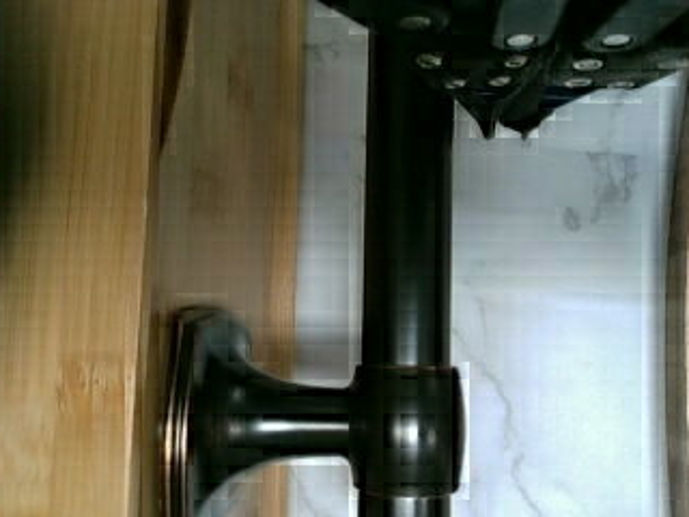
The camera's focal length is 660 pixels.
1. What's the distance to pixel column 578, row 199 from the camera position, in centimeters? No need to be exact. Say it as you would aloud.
Twenty-two centimetres
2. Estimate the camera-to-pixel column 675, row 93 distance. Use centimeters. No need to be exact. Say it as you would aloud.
Twenty-two centimetres
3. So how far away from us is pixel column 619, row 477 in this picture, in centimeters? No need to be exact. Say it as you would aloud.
Twenty-one centimetres
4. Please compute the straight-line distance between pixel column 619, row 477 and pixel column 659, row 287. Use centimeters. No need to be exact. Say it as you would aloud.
Six centimetres
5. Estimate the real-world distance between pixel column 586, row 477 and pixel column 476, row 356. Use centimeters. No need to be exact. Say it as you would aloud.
Five centimetres
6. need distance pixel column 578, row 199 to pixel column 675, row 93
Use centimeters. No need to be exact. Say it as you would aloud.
Five centimetres
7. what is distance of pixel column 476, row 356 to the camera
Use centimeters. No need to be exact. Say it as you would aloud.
Twenty-two centimetres
